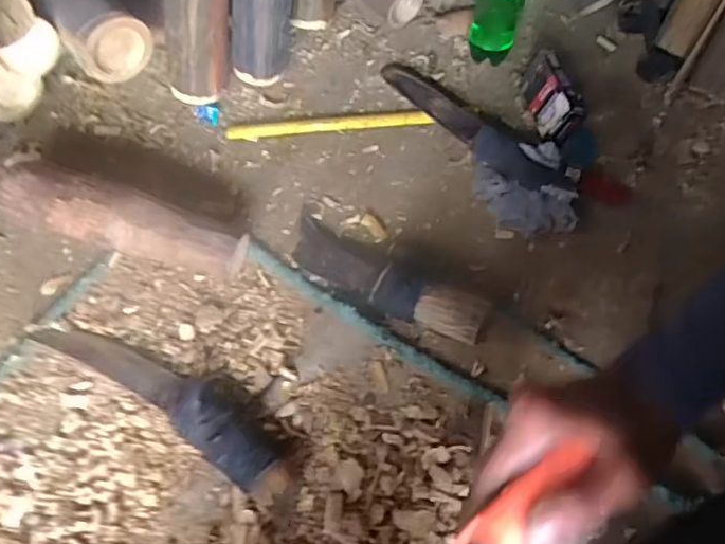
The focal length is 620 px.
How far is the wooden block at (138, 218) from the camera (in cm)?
62.8
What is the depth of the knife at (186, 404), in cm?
56.4
